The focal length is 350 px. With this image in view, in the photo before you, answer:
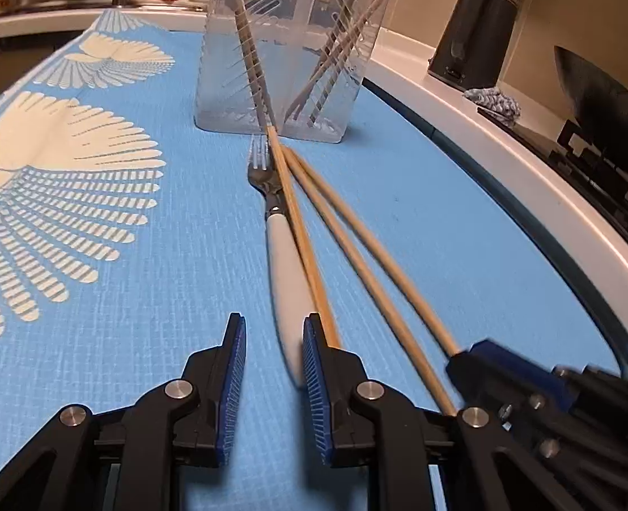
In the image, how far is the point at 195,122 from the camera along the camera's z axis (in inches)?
10.74

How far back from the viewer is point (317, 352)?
10.1 cm

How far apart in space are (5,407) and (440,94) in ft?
1.84

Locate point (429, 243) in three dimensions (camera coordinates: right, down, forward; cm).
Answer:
(8.1, -0.8, 23.5)

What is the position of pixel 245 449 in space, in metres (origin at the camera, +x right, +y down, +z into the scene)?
(-0.022, 0.067, 0.105)

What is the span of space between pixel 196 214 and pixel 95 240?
0.06m

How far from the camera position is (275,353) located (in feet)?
0.45

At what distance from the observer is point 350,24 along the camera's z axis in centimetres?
24.6

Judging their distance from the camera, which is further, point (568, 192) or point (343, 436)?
point (568, 192)

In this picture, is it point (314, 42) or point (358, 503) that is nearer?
point (358, 503)

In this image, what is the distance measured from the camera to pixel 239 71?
25.0 cm

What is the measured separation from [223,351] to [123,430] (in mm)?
38

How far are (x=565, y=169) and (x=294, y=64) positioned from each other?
0.39 m

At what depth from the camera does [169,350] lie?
0.12 metres

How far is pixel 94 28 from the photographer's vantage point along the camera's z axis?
42.1 cm

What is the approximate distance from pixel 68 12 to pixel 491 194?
81.6cm

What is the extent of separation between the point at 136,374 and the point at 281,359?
0.189 ft

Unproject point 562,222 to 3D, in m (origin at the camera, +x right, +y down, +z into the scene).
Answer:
(0.242, -0.027, 0.273)

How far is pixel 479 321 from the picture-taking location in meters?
0.19

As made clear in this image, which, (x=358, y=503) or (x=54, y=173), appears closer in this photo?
(x=358, y=503)

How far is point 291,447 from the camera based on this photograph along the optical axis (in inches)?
4.31

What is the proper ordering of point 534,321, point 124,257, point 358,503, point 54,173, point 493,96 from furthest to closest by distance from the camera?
1. point 493,96
2. point 534,321
3. point 54,173
4. point 124,257
5. point 358,503

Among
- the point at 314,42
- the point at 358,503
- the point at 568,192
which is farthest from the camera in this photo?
the point at 568,192
